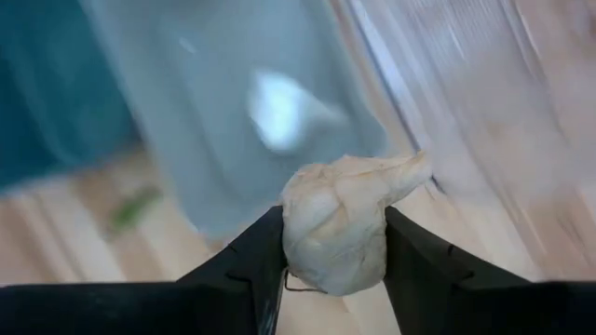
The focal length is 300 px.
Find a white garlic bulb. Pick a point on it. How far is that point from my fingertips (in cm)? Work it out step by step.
Where the fingertips would meet: pixel (331, 220), depth: about 10.9 cm
White garlic bulb: pixel (338, 194), depth: about 9.4 cm
Ahead = object depth - fingertip depth = 9.4 - 10.9 = -1.5 cm
Right of the fingertips: about 0.1 cm
Down from the fingertips: about -1.0 cm
Distance = sqrt(ahead^2 + right^2 + down^2) = sqrt((-1.5)^2 + 0.1^2 + (-1.0)^2) = 1.8 cm
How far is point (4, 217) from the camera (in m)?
0.28
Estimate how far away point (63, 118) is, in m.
0.27
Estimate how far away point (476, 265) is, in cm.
6.5
